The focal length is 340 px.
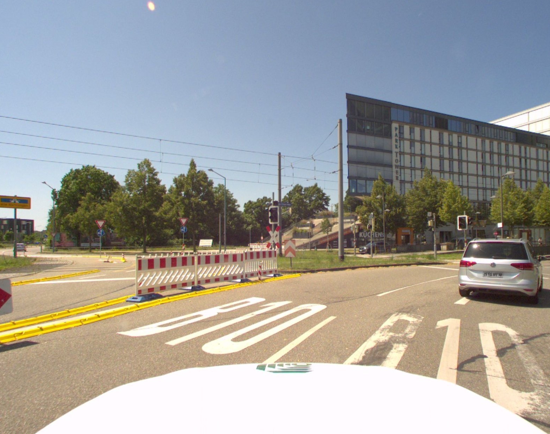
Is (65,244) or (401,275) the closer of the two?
(401,275)

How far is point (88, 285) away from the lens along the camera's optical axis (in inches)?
407

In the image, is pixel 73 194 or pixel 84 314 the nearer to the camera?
pixel 84 314

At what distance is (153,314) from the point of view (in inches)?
255

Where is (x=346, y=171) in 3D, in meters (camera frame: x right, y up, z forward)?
(4.40, 2.74, 20.96)

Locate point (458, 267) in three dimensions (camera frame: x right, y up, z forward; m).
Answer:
(4.61, -1.26, 8.45)

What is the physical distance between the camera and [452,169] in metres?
74.2

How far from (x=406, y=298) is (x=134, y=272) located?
438 inches

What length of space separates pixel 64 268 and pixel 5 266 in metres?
2.45

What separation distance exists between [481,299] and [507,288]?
1225 millimetres

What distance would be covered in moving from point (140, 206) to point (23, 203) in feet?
80.7

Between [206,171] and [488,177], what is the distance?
217ft

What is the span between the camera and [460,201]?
3895 cm

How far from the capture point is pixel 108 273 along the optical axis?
13.8 metres

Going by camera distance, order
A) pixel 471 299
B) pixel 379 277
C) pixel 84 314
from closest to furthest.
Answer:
pixel 84 314 < pixel 471 299 < pixel 379 277

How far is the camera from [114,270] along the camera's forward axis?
614 inches

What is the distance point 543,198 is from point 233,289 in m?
77.3

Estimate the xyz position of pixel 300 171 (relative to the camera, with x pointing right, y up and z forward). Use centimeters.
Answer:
(201, 348, 2670)

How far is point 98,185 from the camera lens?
220ft

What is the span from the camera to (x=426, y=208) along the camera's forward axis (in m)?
53.3

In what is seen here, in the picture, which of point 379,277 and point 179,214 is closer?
point 379,277

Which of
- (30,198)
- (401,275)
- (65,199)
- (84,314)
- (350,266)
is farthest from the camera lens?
(65,199)

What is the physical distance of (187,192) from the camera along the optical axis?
45.6 m
